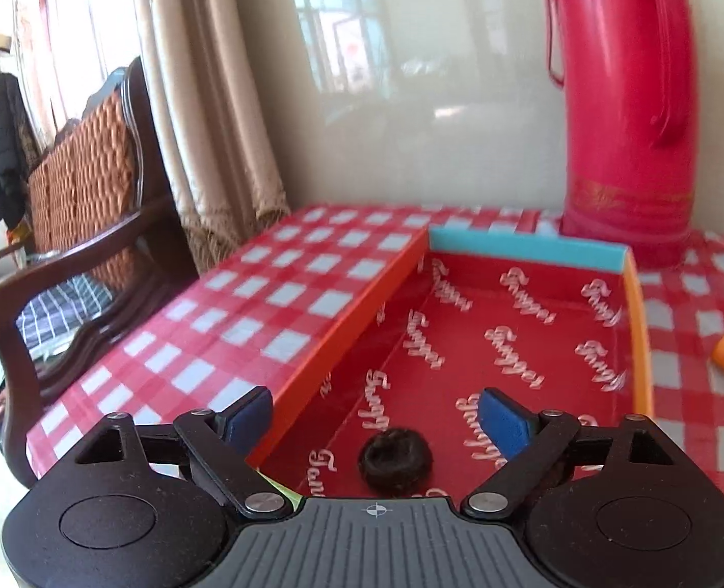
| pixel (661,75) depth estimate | 19.0 centimetres |
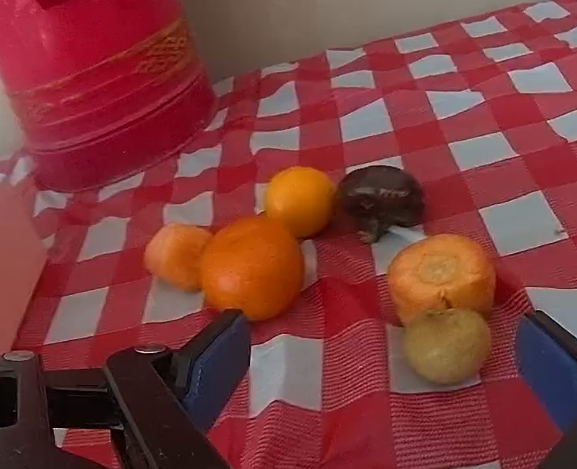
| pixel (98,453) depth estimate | 20.2 centimetres |
